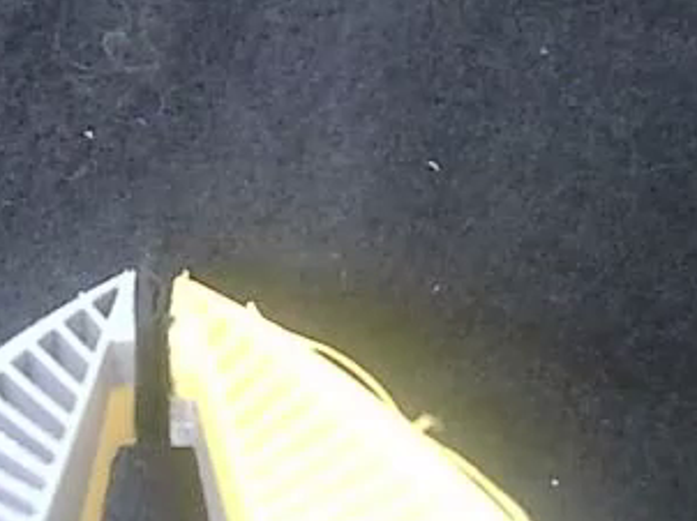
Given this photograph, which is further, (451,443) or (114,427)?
(451,443)

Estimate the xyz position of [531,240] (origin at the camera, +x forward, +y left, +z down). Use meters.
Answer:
(0.137, -0.023, -0.003)

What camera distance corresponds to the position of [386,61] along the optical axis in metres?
0.134

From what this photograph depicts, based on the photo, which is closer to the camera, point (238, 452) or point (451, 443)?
point (238, 452)

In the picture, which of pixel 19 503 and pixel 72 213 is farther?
pixel 72 213

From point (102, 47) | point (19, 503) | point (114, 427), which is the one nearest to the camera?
point (19, 503)

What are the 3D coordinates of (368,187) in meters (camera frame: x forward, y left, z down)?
(0.135, -0.003, -0.009)

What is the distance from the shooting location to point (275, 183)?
0.134 m

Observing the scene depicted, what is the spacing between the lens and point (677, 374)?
5.44 inches

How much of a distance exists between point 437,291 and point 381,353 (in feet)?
0.035

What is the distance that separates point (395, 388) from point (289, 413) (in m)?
0.037

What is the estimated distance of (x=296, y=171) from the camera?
134mm

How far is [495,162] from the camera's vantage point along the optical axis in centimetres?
13.6

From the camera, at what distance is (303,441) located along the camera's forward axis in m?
0.098

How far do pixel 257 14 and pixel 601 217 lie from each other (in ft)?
0.167

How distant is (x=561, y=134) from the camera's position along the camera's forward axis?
0.136 meters

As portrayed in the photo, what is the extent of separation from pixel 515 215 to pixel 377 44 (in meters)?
0.028

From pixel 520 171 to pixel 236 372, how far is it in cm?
4.9

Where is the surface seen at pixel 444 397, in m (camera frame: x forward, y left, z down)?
(0.136, -0.012, 0.017)

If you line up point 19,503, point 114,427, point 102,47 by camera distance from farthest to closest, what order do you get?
point 102,47 > point 114,427 > point 19,503

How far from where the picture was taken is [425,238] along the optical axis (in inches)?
5.34

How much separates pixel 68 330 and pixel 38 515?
2.8 cm

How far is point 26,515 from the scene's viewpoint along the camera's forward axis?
8.7cm
